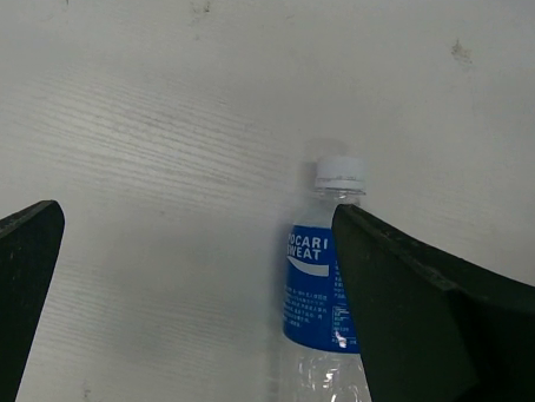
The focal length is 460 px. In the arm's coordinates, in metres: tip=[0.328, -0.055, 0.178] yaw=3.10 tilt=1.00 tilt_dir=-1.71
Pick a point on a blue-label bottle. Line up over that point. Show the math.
Blue-label bottle: at (319, 295)
Spot straight below the gripper: (170, 210)
Offset right in the image ≈ 0.081 m
Offset up in the image ≈ -0.047 m
Image right, in the arm's axes = (cos(yaw), sin(yaw)) = (cos(3.10), sin(3.10)) = (-0.999, 0.042)
Image up, in the arm's axes = (-sin(yaw), cos(yaw)) = (-0.042, -0.999)
Move = offset right × image right + offset up × image up = 0.081 × (-0.999, 0.042) + (-0.047) × (-0.042, -0.999) = (-0.079, 0.050) m
New position = tip + move = (0.328, -0.055) + (-0.079, 0.050) = (0.249, -0.005) m
Distance to move = √((-0.079)² + 0.050²) = 0.093 m
Lined up already (within 0.02 m)? 0.093 ≥ 0.02, so no
